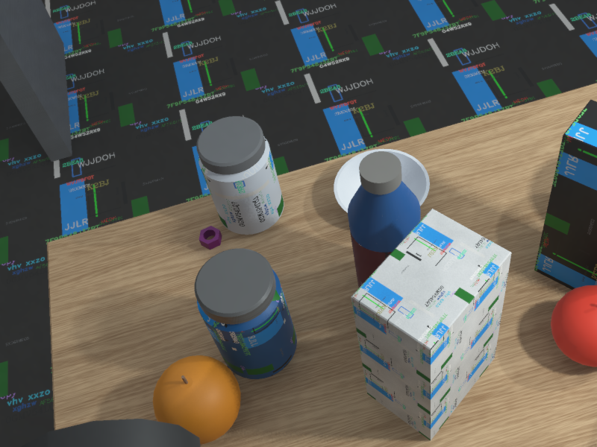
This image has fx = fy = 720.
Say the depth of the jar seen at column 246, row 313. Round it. 52 cm
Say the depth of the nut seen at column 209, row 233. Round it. 71 cm
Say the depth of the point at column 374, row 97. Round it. 171 cm
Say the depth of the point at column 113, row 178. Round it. 167 cm
